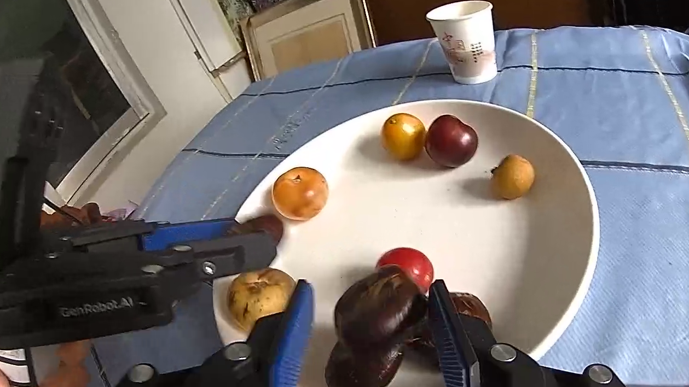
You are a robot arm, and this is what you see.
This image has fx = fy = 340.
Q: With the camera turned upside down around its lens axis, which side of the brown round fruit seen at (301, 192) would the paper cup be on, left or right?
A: left
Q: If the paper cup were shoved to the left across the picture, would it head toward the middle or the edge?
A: the middle
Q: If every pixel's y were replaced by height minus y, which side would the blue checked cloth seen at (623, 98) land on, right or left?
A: right
